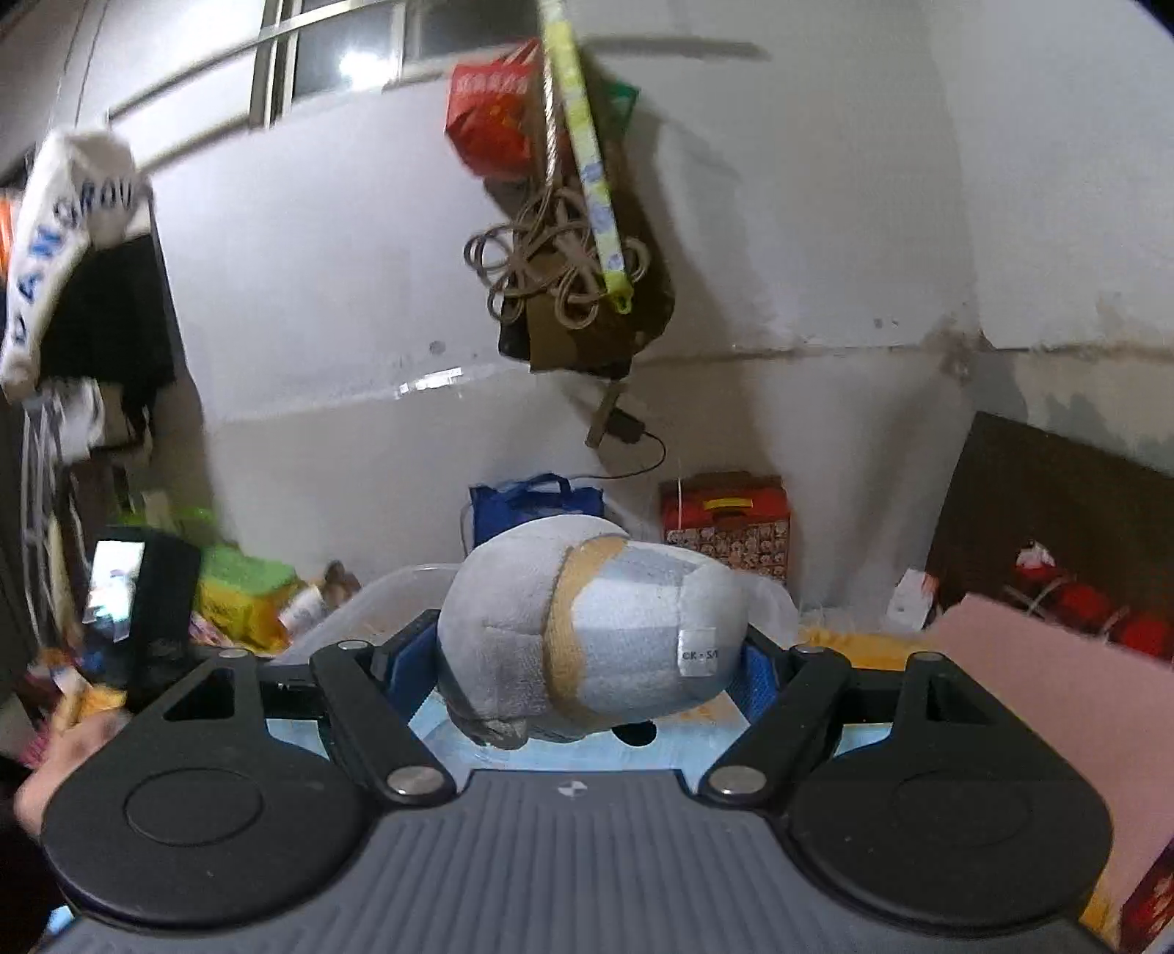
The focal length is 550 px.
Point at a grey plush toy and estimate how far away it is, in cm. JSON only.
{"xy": [587, 638], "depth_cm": 10.8}
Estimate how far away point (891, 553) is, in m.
1.099
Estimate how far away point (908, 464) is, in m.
1.042
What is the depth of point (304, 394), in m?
1.031
